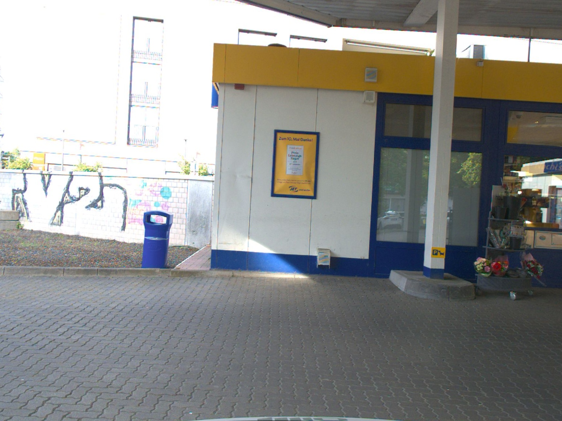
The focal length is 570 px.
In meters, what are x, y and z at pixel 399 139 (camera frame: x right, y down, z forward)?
(1.93, -1.10, 9.26)

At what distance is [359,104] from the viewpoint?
366 inches

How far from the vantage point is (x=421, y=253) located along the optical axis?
30.6ft

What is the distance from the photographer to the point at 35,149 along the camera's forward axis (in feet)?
123

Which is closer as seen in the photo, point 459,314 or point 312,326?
point 312,326

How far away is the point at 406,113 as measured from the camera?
9.31 metres

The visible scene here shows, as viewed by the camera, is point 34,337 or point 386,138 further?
point 386,138

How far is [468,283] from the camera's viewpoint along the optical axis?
796 centimetres

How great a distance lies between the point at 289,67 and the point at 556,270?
5385 millimetres

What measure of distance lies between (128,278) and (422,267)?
187 inches

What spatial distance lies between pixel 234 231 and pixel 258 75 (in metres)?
2.44

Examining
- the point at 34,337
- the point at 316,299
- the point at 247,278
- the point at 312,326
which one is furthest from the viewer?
the point at 247,278

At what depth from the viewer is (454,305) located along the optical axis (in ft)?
24.7

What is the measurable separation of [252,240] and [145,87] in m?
32.6

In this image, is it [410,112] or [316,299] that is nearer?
[316,299]

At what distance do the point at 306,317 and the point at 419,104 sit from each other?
431cm

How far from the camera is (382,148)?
933cm

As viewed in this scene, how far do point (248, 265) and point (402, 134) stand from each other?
10.7 feet

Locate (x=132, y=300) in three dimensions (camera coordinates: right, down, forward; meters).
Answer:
(-1.95, 1.13, 7.40)

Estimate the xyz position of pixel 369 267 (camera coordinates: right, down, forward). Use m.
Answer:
(1.45, 0.89, 9.32)

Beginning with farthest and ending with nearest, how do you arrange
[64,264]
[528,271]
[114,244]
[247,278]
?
[114,244] → [64,264] → [247,278] → [528,271]

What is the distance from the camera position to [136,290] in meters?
8.05

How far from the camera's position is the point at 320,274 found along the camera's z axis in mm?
9296
